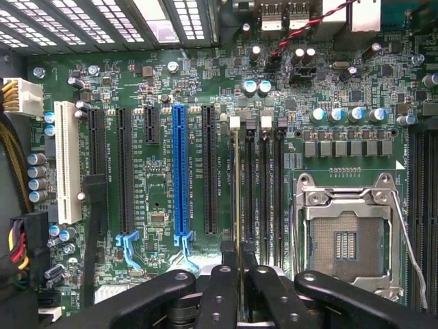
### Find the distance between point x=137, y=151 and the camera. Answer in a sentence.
That's 19.9 cm.

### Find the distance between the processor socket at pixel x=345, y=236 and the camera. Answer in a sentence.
That's 19.0 cm.

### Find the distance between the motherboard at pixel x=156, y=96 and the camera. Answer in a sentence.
That's 19.6 cm.

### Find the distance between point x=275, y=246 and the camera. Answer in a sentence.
That's 19.3 cm.

